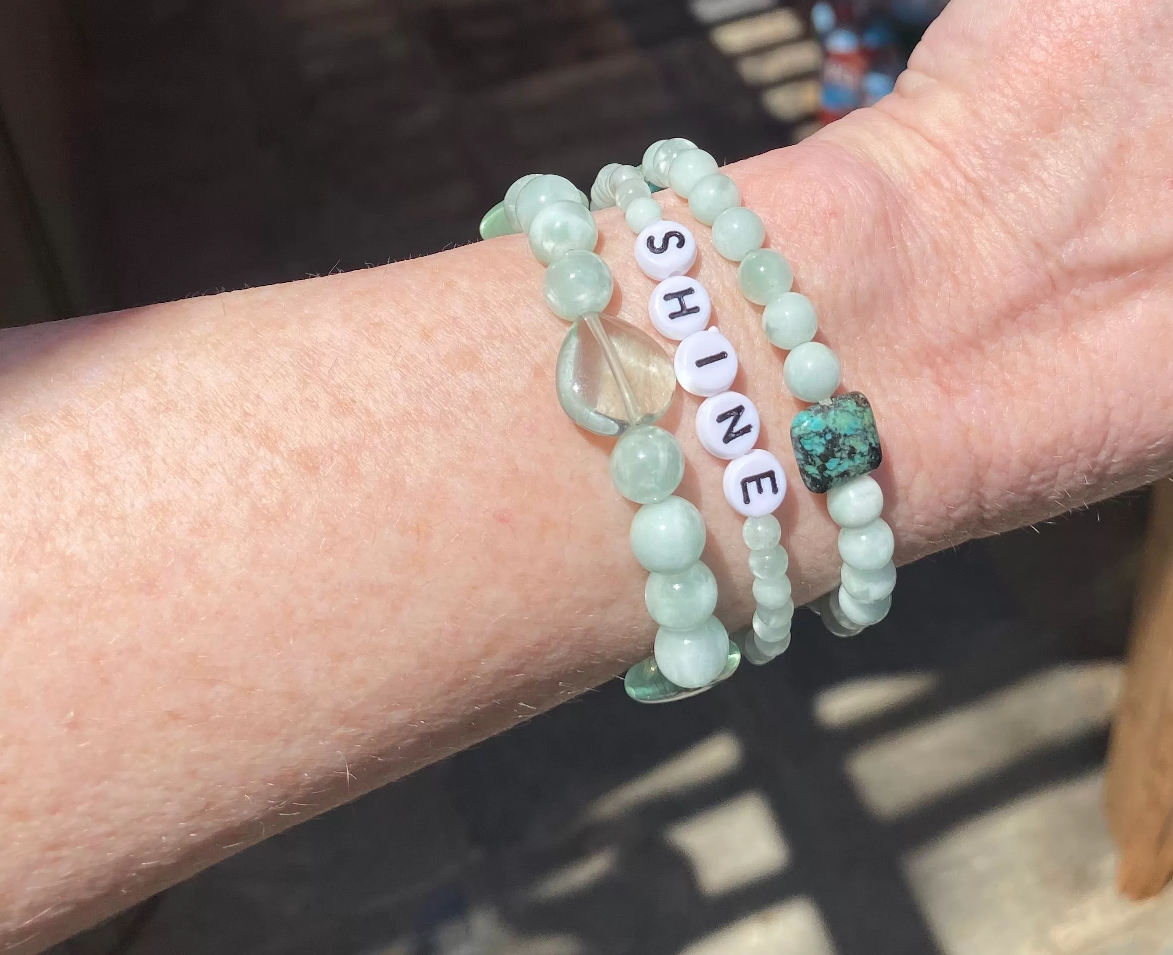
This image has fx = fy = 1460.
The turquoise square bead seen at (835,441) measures 0.4 inches across.
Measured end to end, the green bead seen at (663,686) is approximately 0.5 inches.
